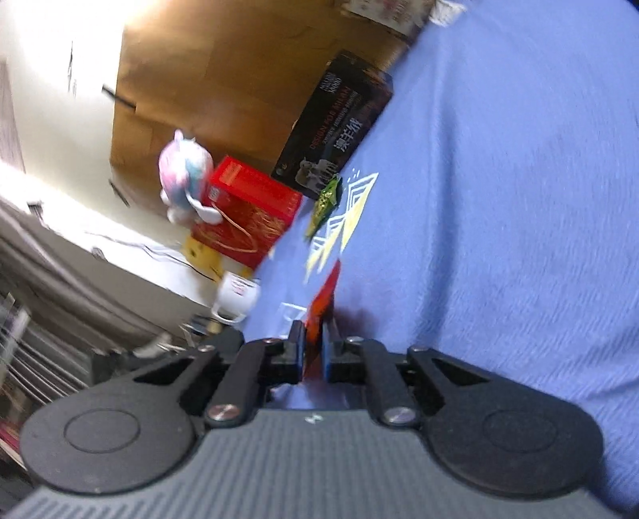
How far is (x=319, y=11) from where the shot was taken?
1.069 feet

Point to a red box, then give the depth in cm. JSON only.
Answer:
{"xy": [248, 212], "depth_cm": 54.1}

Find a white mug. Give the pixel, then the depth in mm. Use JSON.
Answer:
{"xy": [236, 296], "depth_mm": 553}

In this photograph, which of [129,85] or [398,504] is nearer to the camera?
[398,504]

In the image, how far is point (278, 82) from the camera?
0.429 meters

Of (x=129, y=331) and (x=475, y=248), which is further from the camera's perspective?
(x=129, y=331)

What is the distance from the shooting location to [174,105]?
47.5cm

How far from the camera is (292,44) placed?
0.373m

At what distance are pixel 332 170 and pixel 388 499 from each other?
355mm

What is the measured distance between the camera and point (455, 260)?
11.8 centimetres

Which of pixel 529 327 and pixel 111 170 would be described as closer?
pixel 529 327

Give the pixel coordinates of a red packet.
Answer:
(326, 296)

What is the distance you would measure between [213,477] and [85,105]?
846mm

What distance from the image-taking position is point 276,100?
455mm

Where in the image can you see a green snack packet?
(328,200)

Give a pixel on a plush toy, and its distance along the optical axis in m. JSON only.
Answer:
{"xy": [186, 180], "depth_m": 0.503}

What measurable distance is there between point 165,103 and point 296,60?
275 mm

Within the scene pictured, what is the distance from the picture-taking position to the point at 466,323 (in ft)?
0.330

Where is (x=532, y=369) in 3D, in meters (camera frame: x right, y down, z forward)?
(0.065, 0.033, 0.067)

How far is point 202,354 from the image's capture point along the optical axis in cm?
8.5

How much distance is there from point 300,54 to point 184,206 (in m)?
0.354

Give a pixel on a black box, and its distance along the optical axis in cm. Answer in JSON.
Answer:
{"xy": [336, 128], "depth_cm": 31.5}

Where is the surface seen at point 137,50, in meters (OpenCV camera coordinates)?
(-0.335, -0.395, 0.380)
